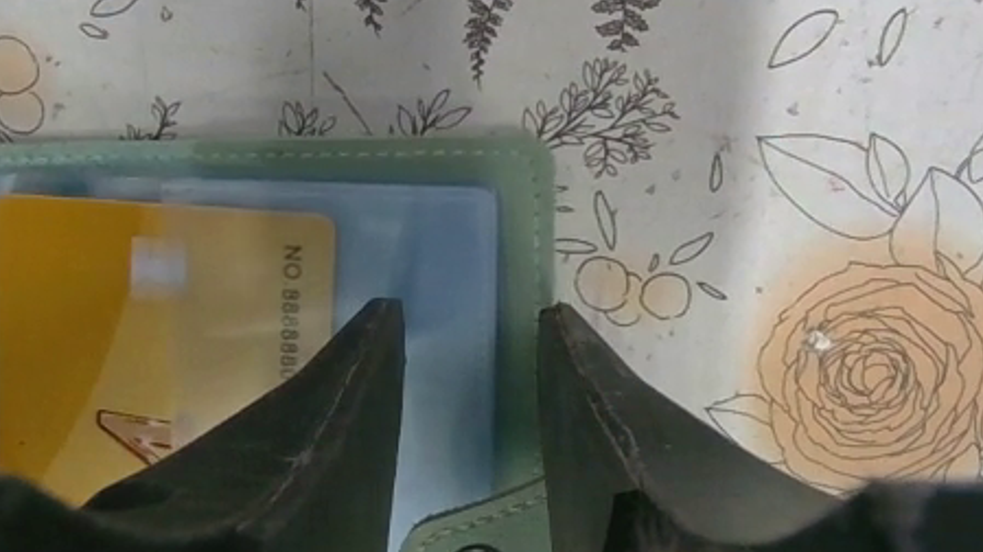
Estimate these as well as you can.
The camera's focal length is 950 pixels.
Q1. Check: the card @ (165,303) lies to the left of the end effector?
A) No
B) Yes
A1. B)

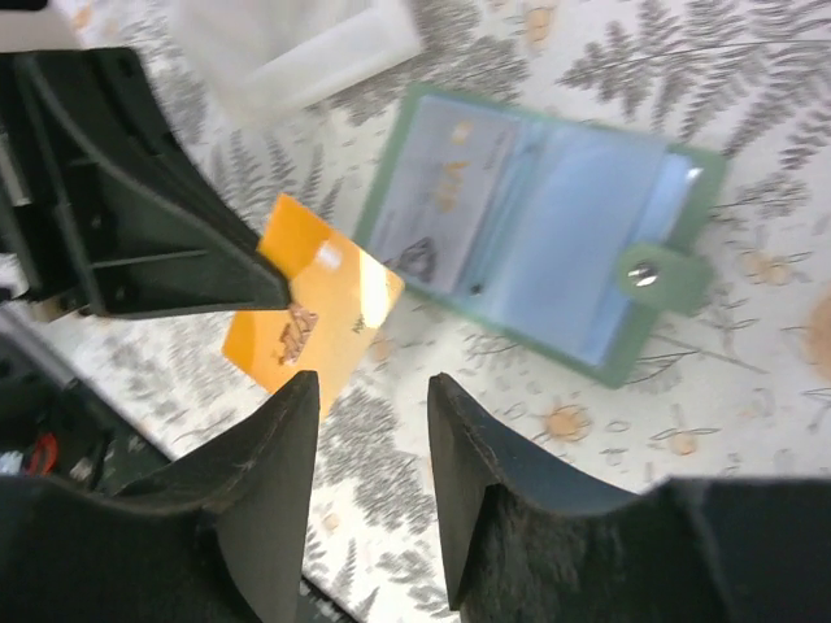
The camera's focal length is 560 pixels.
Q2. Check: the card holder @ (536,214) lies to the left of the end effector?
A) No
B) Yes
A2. A)

